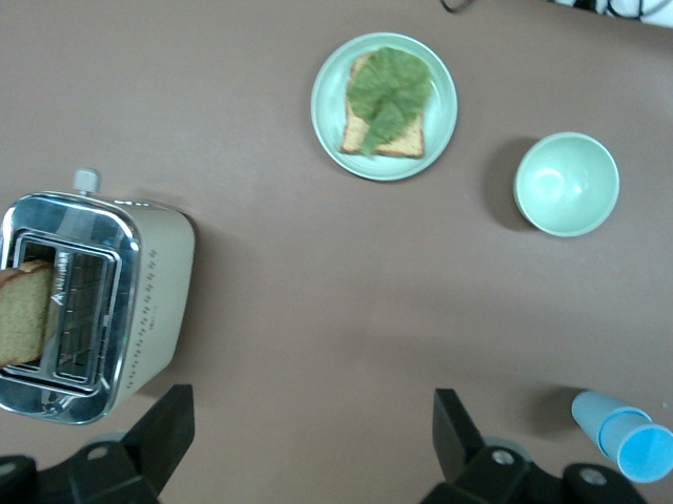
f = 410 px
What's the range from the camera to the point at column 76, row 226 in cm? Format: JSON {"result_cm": 42.3}
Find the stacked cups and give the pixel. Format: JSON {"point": [627, 436]}
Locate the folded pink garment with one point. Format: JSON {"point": null}
